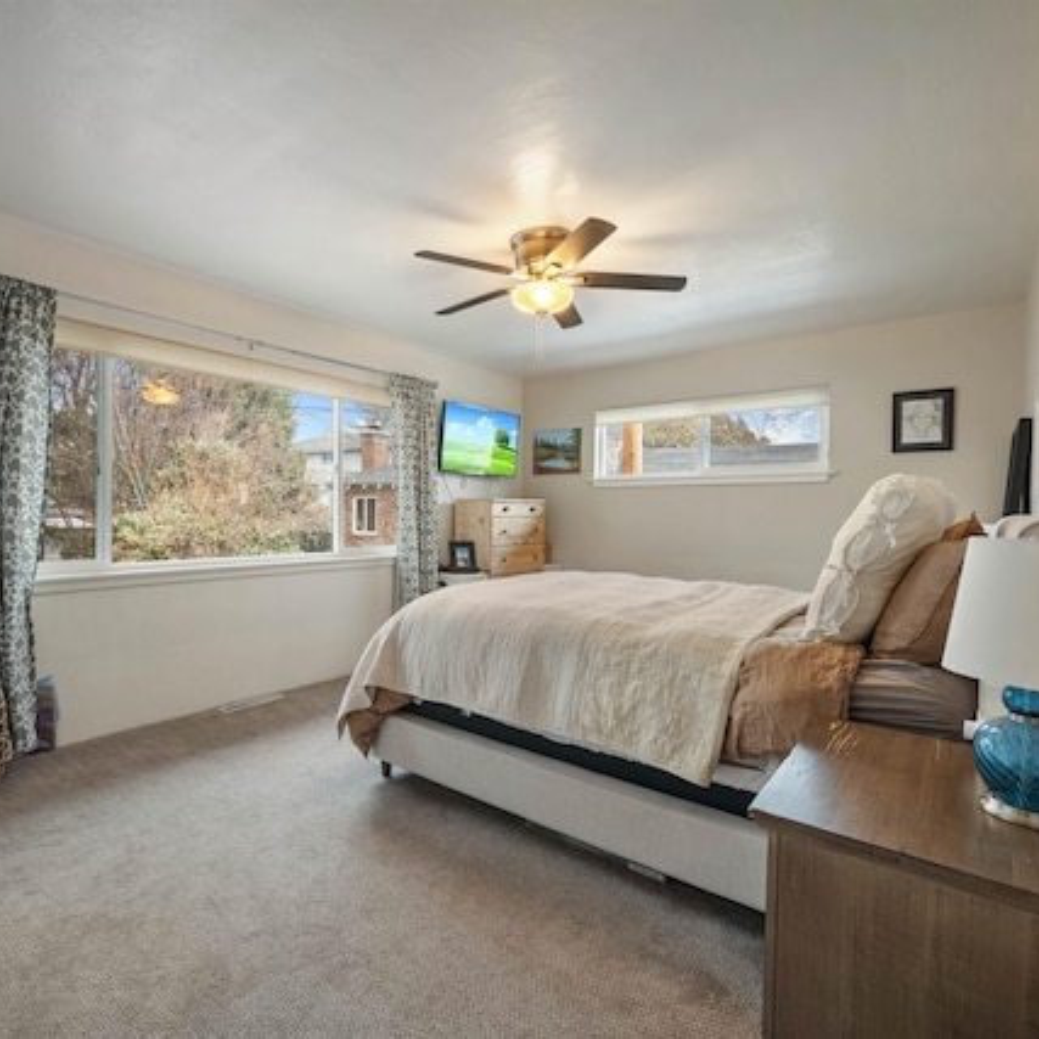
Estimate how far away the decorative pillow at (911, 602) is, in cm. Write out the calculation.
Edge pixels: (944, 540), (917, 664)
Actual span ≈ 36.6 cm
Span in the image = √((944 − 917)² + (664 − 540)²) = 127 px
Focal length ≈ 590 px
Depth = focal length × actual span ÷ span in the image = 590 × 36.6 ÷ 127 = 170.0 cm
